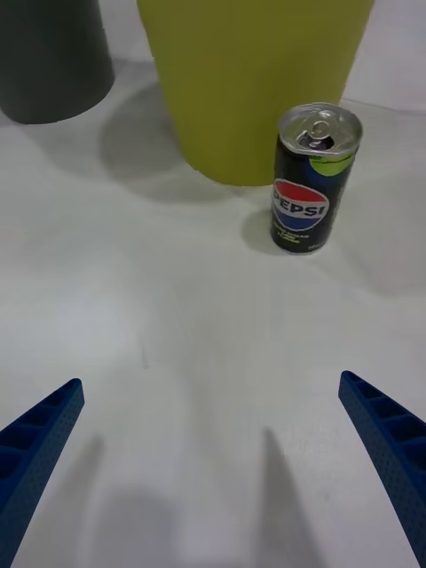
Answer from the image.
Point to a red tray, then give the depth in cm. I can't find the red tray in this picture.
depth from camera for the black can 22.4 cm
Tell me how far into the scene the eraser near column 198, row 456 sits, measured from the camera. I can't see the eraser here.
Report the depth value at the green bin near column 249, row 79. 24.4 cm
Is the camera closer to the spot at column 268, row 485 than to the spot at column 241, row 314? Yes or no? Yes
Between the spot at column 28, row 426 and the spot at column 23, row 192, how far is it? 32.3 cm
